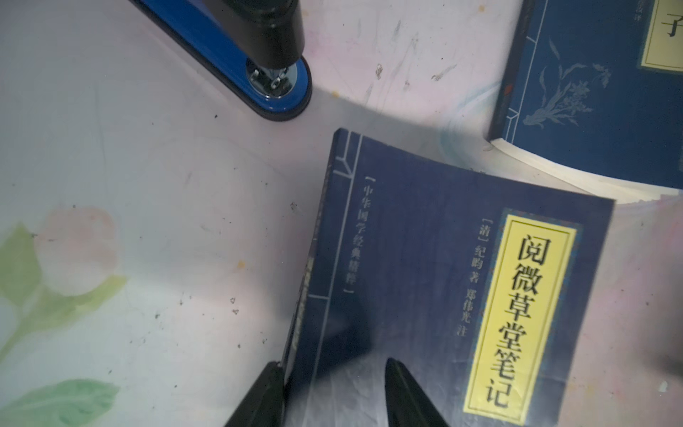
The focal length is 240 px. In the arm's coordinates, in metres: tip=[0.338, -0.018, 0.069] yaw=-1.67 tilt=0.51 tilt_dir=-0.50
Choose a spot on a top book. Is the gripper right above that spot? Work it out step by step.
Top book: pixel (425, 267)
Going straight down, the gripper lands at: (334, 363)
Gap right in the image ≈ 0.038 m
Gap up in the image ≈ 0.035 m
Image right, in the arm's axes = (cos(yaw), sin(yaw)) = (cos(-1.67), sin(-1.67)) = (-0.099, -0.995)
Image up, in the arm's axes = (-sin(yaw), cos(yaw)) = (0.995, -0.099)
Move = gap right * image right + gap up * image up = 0.038 * (-0.099, -0.995) + 0.035 * (0.995, -0.099) = (0.031, -0.041) m
Goal = tip + move = (0.338, -0.018) + (0.031, -0.041) = (0.369, -0.059) m
Length of the move = sqrt(0.031^2 + (-0.041)^2) = 0.051 m
Lined up (within 0.02 m)? 0.051 >= 0.02, so no
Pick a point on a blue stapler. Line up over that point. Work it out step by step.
Blue stapler: pixel (275, 88)
Going straight down, the gripper lands at: (334, 363)
Gap right in the image ≈ -0.022 m
Gap up in the image ≈ 0.124 m
Image right, in the arm's axes = (cos(yaw), sin(yaw)) = (cos(-1.67), sin(-1.67)) = (-0.099, -0.995)
Image up, in the arm's axes = (-sin(yaw), cos(yaw)) = (0.995, -0.099)
Move = gap right * image right + gap up * image up = -0.022 * (-0.099, -0.995) + 0.124 * (0.995, -0.099) = (0.126, 0.010) m
Goal = tip + move = (0.338, -0.018) + (0.126, 0.010) = (0.464, -0.008) m
Length of the move = sqrt(0.126^2 + 0.010^2) = 0.126 m
Lined up to begin with (within 0.02 m)? 0.126 >= 0.02, so no
